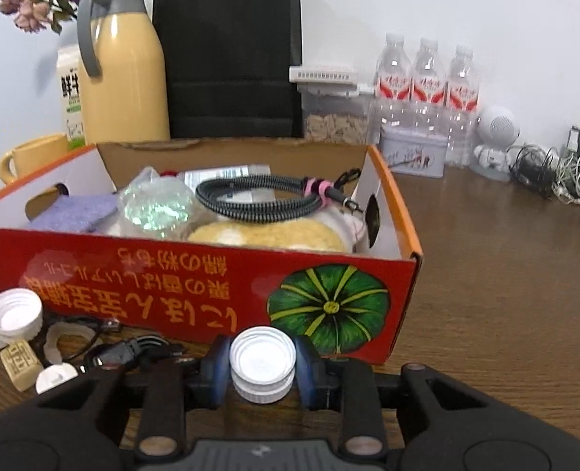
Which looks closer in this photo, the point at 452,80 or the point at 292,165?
the point at 292,165

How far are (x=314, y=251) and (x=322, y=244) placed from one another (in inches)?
1.50

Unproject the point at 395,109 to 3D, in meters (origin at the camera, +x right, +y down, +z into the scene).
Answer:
(0.182, -0.215, 0.554)

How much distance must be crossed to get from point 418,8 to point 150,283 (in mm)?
632

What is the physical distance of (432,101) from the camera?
0.535 metres

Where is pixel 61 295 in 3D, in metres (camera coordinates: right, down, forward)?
(-0.145, 0.037, 0.187)

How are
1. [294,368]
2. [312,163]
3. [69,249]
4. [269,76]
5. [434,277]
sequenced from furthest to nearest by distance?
[269,76] > [312,163] > [434,277] > [69,249] > [294,368]

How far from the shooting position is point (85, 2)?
32.6 centimetres

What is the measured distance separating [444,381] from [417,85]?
0.571 m

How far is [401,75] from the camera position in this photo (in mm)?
543

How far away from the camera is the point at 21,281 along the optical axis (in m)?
0.189

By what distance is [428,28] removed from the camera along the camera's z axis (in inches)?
20.43

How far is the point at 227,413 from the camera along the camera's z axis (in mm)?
151

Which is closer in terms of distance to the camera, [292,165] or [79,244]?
[79,244]

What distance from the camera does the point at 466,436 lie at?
0.053 m

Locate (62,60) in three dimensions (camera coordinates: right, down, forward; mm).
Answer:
(-403, -330, 481)

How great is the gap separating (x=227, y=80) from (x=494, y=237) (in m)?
0.451

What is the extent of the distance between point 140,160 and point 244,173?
0.532 feet

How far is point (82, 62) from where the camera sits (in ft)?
1.306

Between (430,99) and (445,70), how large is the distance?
7.6cm

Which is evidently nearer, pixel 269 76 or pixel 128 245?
pixel 128 245

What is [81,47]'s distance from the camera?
13.98 inches

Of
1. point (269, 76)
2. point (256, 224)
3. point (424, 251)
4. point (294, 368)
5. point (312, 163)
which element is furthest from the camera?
point (269, 76)
